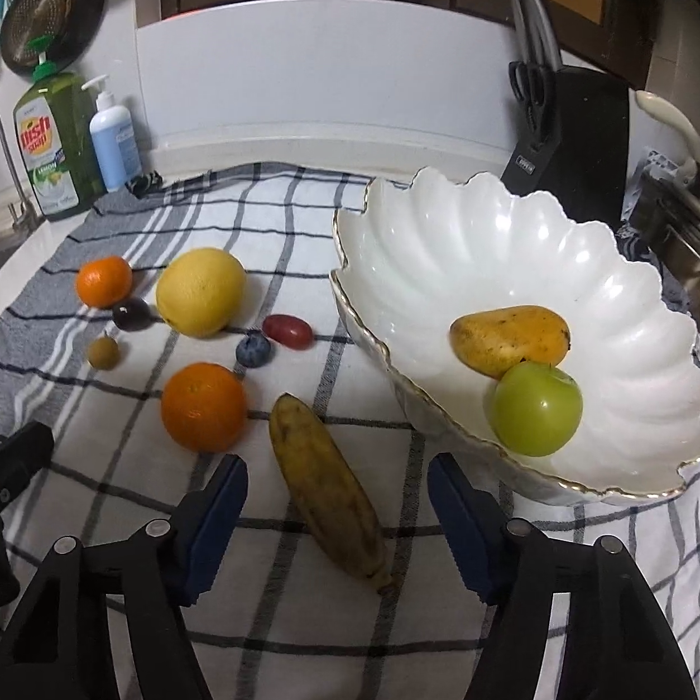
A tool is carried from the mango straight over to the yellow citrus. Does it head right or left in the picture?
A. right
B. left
B. left
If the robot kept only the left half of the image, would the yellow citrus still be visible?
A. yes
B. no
A. yes
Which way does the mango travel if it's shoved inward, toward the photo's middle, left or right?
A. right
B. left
B. left
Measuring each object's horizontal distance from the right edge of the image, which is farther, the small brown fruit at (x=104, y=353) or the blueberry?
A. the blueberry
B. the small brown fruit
B. the small brown fruit
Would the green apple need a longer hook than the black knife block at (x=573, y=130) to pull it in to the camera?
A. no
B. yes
A. no
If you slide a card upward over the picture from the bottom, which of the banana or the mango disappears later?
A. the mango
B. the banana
A. the mango
